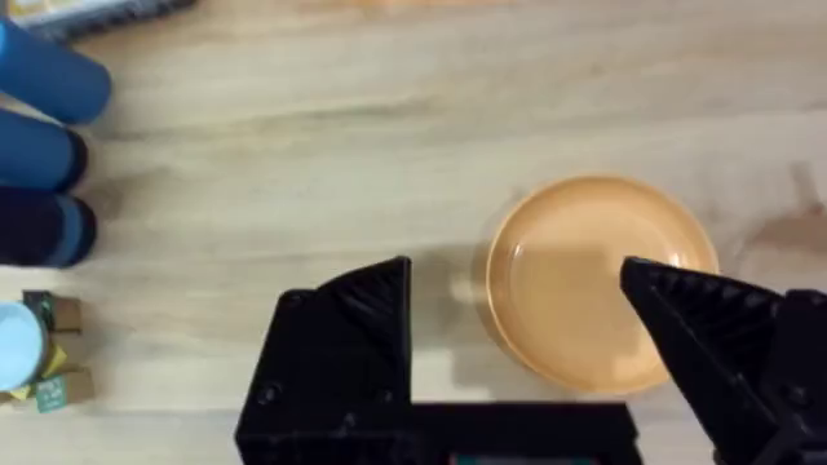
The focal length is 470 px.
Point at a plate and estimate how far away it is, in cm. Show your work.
Pixel: (588, 279)
Opposite edges: (546, 378), (640, 183)
Apparent span = √((640 − 546)² + (378 − 183)²) = 216 px
Real span ≈ 17.5 cm
Distance = focal length × real span / apparent span = 470 × 17.5 / 216 = 38.1 cm
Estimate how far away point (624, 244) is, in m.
0.40
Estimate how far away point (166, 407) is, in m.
0.44
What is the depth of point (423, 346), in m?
0.41
